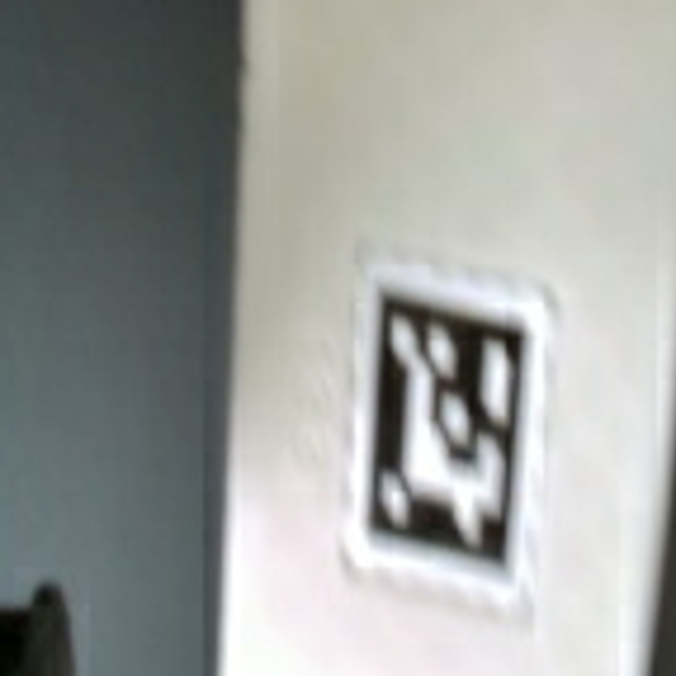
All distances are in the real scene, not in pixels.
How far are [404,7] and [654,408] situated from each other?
4.5 centimetres

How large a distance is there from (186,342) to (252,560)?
0.037 metres

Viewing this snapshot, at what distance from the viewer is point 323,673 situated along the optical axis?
0.358 ft

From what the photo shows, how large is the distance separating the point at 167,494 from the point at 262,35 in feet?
0.207

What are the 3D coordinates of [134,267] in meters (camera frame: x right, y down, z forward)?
(-0.036, -0.007, 0.136)

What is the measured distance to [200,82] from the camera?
129 millimetres

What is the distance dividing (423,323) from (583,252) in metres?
0.022

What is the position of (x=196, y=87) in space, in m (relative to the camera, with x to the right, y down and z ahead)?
(-0.024, -0.024, 0.129)

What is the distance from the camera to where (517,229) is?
9.6 cm

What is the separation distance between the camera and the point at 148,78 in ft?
0.427

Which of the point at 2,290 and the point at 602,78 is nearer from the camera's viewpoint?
the point at 602,78

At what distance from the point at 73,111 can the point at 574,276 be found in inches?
3.42

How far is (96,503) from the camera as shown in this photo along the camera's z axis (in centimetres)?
14.4

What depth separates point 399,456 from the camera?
10.3 centimetres

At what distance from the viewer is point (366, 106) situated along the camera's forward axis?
0.316ft

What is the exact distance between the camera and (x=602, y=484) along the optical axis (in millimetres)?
100

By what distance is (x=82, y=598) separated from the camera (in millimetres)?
147

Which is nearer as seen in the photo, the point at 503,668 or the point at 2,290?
the point at 503,668

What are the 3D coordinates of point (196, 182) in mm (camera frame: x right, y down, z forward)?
(-25, -15, 132)
